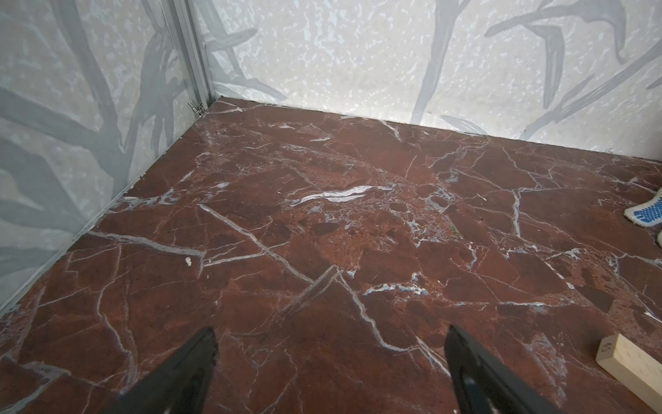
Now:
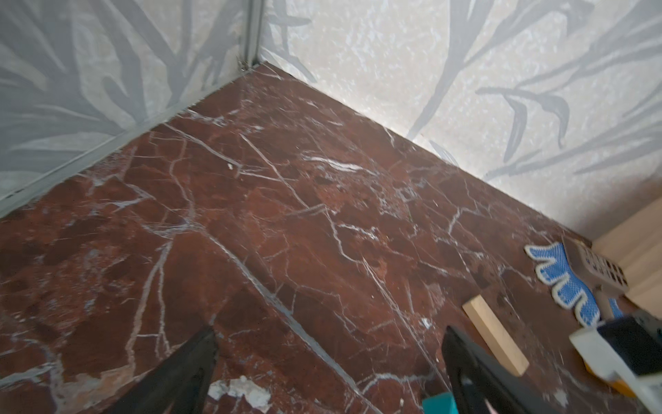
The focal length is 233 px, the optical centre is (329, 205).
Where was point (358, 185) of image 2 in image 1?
[373, 214]
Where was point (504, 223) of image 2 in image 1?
[580, 187]
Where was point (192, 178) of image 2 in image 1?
[133, 306]
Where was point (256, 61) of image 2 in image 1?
[211, 100]
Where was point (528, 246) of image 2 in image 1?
[628, 210]
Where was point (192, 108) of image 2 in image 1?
[130, 192]
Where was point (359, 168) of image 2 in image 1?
[367, 188]
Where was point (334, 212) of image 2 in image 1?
[352, 273]
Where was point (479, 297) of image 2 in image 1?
[618, 337]
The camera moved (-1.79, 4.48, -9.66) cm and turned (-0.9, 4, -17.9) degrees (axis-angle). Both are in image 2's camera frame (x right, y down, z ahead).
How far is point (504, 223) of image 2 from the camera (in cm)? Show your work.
Match in image 1: (580, 187)
Lens distortion: small
With the camera's turn undone = (580, 187) rotated by (0.9, -4, 17.9) degrees = (542, 255)
Disparity in x = 542 − 504 = 38 px
Pixels from centre = 542 − 329 = 213 px
Depth = (focal length × move right − pixels from centre × move ahead) ÷ disparity = (233 × (-1.79) − 213 × (-9.66)) ÷ 38 = (-417.07 − (-2057.58)) ÷ 38 = 1640.51 ÷ 38 = 43.2 cm
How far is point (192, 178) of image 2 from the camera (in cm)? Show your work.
Match in image 1: (133, 306)
Lens distortion: small
With the camera's turn undone = (133, 306) rotated by (0.9, -4, 17.9) degrees = (82, 237)
Disparity in x = 82 − 192 = -110 px
Pixels from centre = 82 − 329 = -247 px
Depth = (focal length × move right − pixels from centre × move ahead) ÷ disparity = (233 × (-1.79) − (-247) × (-9.66)) ÷ (-110) = (-417.07 − 2386.02) ÷ (-110) = -2803.09 ÷ (-110) = 25.5 cm
